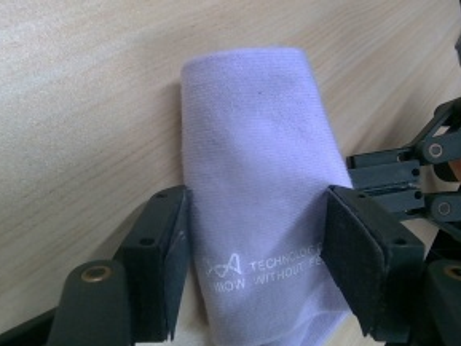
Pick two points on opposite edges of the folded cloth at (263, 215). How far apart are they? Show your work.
Physical size ≈ 3.7 cm
Opposite edges: (191, 225), (324, 208)
Apparent size = √((324 - 191)² + (225 - 208)²) = 134 px
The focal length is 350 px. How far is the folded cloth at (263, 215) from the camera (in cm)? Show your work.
Distance from the camera = focal length · physical size / apparent size = 350 · 3.7 / 134 = 9.7 cm
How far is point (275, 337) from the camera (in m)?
0.092
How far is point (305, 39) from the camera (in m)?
0.155
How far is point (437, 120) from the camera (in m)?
0.134
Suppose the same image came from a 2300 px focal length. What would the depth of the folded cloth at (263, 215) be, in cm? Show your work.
Distance from the camera = focal length · physical size / apparent size = 2300 · 3.7 / 134 = 63.5 cm
